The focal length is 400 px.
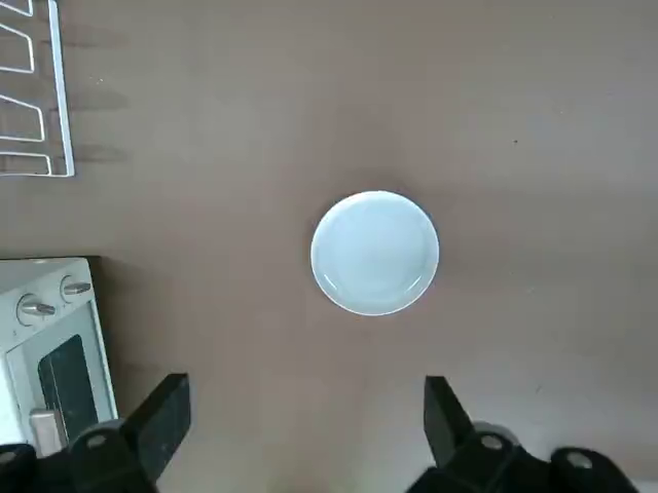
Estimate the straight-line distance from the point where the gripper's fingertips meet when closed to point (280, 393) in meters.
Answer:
0.539

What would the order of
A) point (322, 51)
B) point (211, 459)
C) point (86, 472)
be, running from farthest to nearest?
1. point (211, 459)
2. point (322, 51)
3. point (86, 472)

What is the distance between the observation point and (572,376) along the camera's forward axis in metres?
0.648

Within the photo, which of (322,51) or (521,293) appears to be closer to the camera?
(322,51)

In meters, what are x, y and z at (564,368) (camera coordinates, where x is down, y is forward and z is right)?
(0.189, 0.644, 0.381)

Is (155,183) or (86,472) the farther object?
(155,183)

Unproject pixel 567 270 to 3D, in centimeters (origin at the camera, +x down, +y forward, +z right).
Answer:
(2.8, 60.6, 36.1)

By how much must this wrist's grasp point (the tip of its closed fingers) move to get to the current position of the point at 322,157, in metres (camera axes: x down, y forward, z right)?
(-0.186, 0.413, -0.004)

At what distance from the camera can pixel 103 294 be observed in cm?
61.7

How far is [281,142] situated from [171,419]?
48.7 cm

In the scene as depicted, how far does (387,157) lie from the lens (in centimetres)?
56.9

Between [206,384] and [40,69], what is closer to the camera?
[40,69]

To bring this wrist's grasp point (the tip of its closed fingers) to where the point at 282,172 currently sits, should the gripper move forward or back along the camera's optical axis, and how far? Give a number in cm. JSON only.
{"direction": "forward", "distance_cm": 41.8}

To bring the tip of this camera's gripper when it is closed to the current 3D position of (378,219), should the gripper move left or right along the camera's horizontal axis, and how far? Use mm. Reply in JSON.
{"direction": "right", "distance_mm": 78}

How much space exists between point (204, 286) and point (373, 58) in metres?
0.412

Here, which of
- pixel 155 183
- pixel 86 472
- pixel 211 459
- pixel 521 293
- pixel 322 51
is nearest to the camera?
pixel 86 472

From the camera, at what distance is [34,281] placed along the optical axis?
0.464 metres

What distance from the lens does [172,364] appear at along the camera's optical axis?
64.5 centimetres

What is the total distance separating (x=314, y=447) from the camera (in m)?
0.681

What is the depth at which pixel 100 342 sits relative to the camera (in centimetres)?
60.1

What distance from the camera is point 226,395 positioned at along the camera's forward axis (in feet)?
2.161

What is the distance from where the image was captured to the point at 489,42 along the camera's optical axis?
20.97 inches

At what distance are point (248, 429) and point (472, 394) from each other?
38.0 centimetres

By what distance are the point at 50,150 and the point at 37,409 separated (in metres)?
0.350

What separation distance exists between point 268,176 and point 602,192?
0.488 metres

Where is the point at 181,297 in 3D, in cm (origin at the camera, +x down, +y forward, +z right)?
(7.0, 61.9, -23.2)

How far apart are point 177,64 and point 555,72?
1.697 feet
